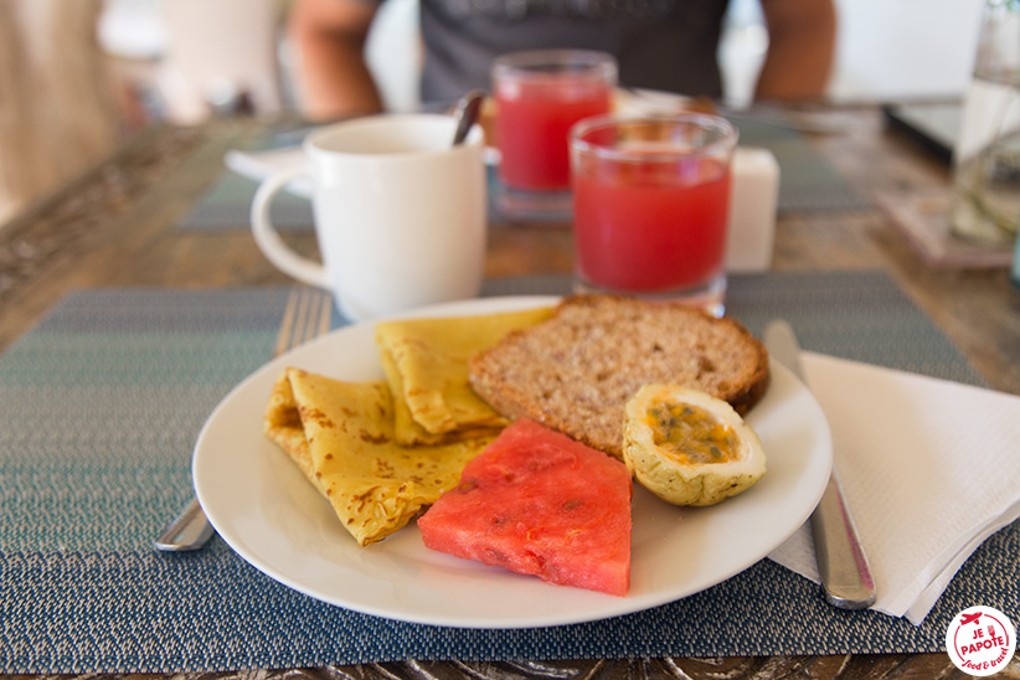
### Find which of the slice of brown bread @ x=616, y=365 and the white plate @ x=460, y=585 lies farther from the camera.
the slice of brown bread

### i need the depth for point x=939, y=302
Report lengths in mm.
approximately 576 mm

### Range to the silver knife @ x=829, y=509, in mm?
approximately 423 mm

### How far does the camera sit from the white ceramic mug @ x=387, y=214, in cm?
approximately 54.5 cm

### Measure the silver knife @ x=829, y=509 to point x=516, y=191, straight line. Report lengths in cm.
approximately 34.8 cm

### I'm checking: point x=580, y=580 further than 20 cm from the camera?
yes

